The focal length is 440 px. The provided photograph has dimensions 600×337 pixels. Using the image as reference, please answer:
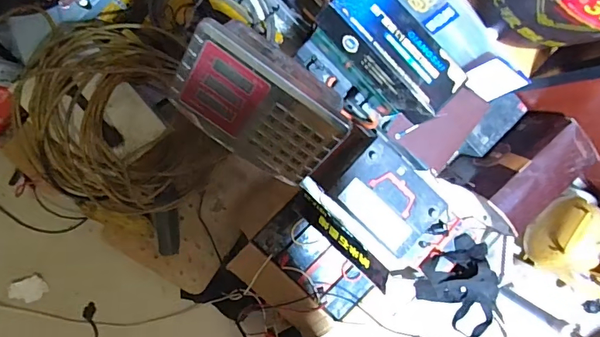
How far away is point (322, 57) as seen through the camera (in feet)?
3.466

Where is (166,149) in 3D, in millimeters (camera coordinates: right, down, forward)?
(-307, -44, 998)

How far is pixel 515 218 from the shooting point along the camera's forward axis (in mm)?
1106

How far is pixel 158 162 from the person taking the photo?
0.993 metres

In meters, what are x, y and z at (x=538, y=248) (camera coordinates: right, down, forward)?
(0.668, 0.225, 1.239)

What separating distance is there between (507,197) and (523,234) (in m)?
0.307

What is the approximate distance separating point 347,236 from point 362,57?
0.440m

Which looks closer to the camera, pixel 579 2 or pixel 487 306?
pixel 579 2

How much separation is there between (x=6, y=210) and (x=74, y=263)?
0.225 m

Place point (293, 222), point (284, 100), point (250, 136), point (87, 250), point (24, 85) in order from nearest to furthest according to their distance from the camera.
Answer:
point (284, 100), point (250, 136), point (24, 85), point (293, 222), point (87, 250)

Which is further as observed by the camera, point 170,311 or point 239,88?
point 170,311

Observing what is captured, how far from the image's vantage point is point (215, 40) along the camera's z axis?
553mm

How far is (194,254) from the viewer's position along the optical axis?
3.787ft

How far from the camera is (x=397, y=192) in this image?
974 millimetres

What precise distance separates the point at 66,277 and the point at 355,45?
0.992 metres

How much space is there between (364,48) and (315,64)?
207 mm

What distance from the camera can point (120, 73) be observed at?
0.850 m

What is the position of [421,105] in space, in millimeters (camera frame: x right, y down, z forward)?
(245, -128, 890)

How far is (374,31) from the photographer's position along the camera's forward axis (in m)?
0.865

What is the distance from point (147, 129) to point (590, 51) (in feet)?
3.102

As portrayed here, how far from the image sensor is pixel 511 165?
1.109m

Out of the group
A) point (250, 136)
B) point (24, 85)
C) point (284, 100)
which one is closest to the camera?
point (284, 100)

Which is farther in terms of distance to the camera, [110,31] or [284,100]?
[110,31]
